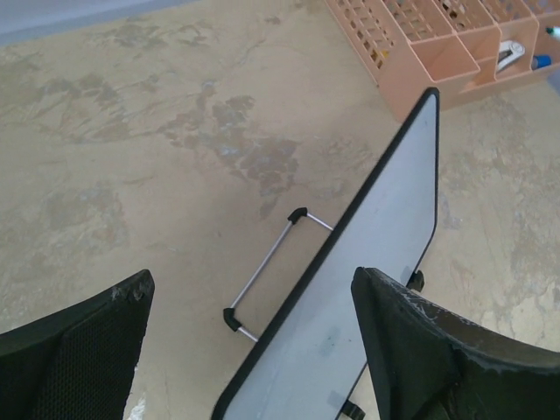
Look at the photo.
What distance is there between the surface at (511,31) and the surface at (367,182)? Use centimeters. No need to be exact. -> 49 cm
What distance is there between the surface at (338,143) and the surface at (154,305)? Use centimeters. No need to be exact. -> 30 cm
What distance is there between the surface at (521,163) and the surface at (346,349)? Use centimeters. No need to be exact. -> 43 cm
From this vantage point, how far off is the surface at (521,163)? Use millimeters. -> 559 mm
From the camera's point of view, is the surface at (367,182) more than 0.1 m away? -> yep
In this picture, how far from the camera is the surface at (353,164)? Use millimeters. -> 493 mm
